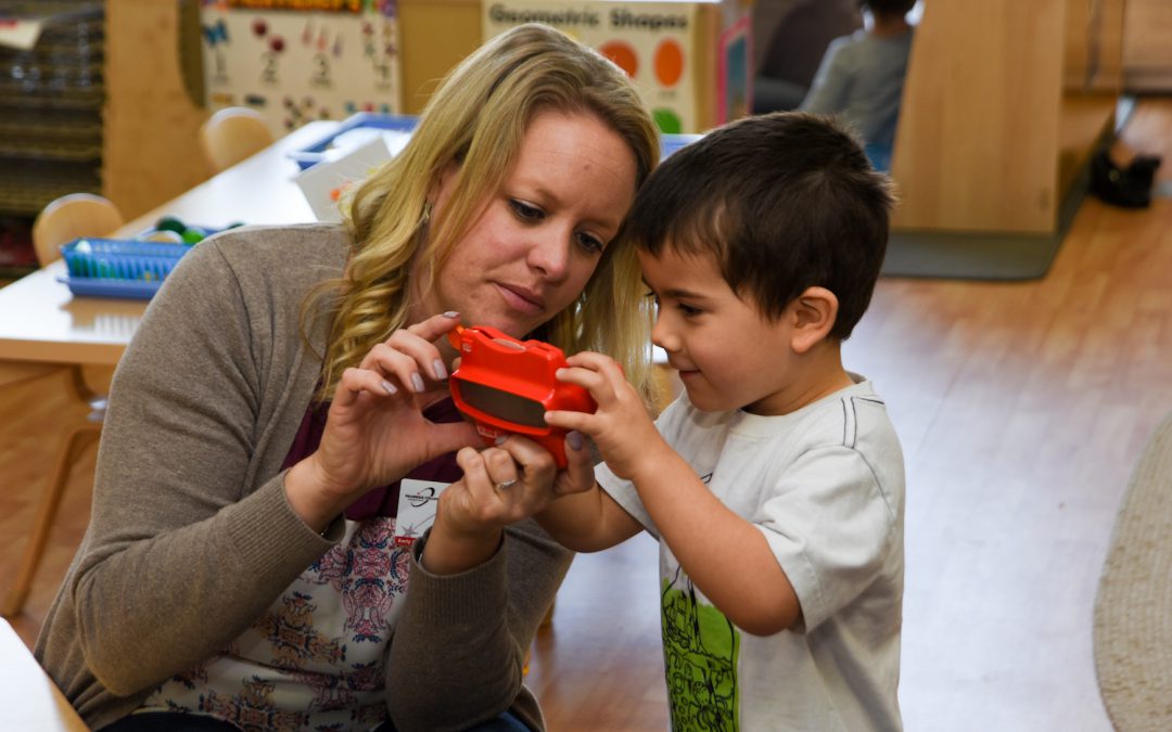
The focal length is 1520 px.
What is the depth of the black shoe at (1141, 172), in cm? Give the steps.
Edges: (1126, 167), (1161, 167)
Actual size across the line of sight: about 12.9 cm
Size in the image = 1161 - 1126 = 35 px
Depth = focal length * actual size / size in the image = 1520 * 12.9 / 35 = 560.2 cm
